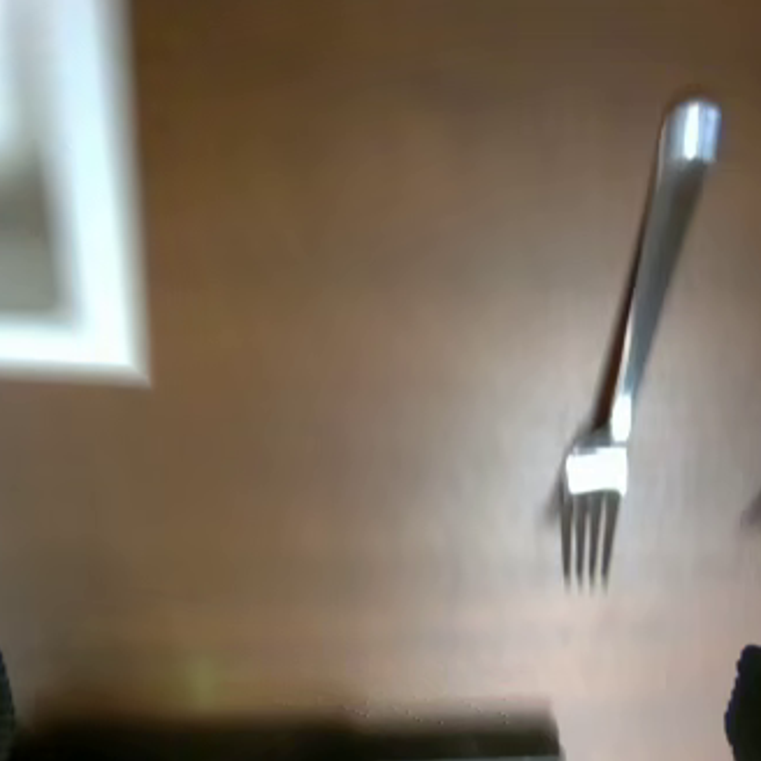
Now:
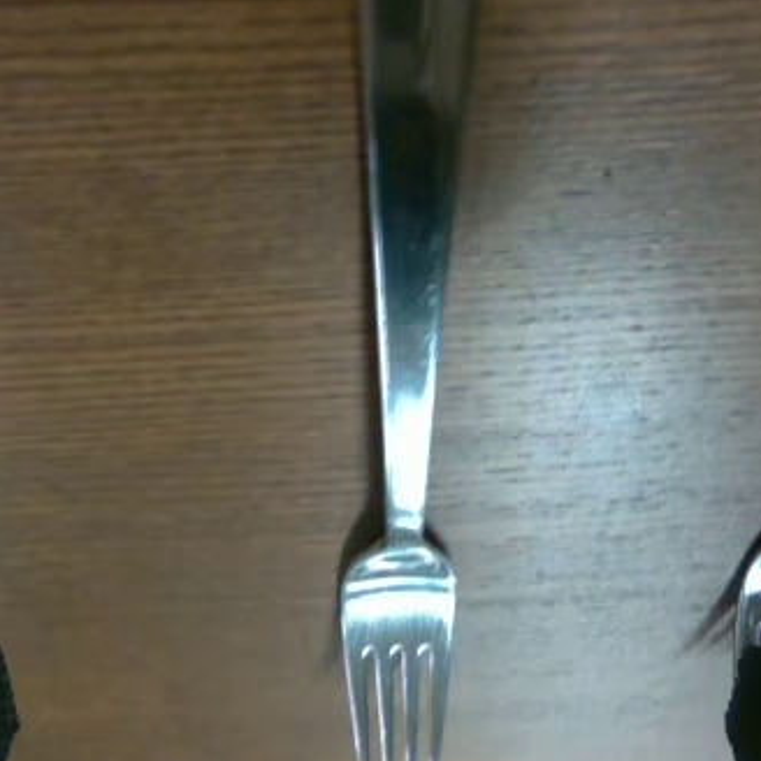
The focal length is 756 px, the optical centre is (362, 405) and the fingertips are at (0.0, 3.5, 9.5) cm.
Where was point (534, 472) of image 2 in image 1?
[675, 399]
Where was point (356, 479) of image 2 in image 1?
[588, 397]
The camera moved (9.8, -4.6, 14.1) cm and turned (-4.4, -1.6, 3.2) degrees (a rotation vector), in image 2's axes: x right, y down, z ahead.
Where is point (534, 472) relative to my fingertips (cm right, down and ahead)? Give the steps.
Match in image 1: (675, 399)
Lens distortion: small
Without the rotation = (675, 399) rotated by (4.4, 1.6, -3.2) degrees = (699, 322)
Parallax in x = 699 - 534 = 165 px
Pixels from centre = 699 - 362 = 337 px
Depth = (focal length · move right - pixels from centre · move ahead) / parallax = (756 · 9.8 - 337 · 14.1) / 165 = (7408.8 - 4751.7) / 165 = 2657.1 / 165 = 16.1 cm
Right of the camera = (x - centre x) · depth / focal length = (534 - 362) · 16.1 / 756 = 3.7 cm
Down from the camera = (y - centre y) · depth / focal length = (472 - 405) · 16.1 / 756 = 1.4 cm
From the fingertips = (right, down, depth) - fingertips = (3.7, 1.4, 16.1) - (0.0, 3.5, 9.5) = (3.7, -2.1, 6.6) cm
Is that point where the fingertips would close? no
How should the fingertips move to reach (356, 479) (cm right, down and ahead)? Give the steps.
Match in image 1: (588, 397)
Lens distortion: small
Without the rotation = (588, 397) rotated by (4.4, 1.6, -3.2) degrees = (610, 325)
Parallax in x = 610 - 356 = 254 px
Pixels from centre = 610 - 362 = 248 px
Depth = (focal length · move right - pixels from centre · move ahead) / parallax = (756 · 9.8 - 248 · 14.1) / 254 = (7408.8 - 3496.8) / 254 = 3912 / 254 = 15.4 cm
Right of the camera = (x - centre x) · depth / focal length = (356 - 362) · 15.4 / 756 = -0.1 cm
Down from the camera = (y - centre y) · depth / focal length = (479 - 405) · 15.4 / 756 = 1.5 cm
From the fingertips = (right, down, depth) - fingertips = (-0.1, 1.5, 15.4) - (0.0, 3.5, 9.5) = (-0.1, -2.0, 5.9) cm
Is that point where the fingertips would close? no
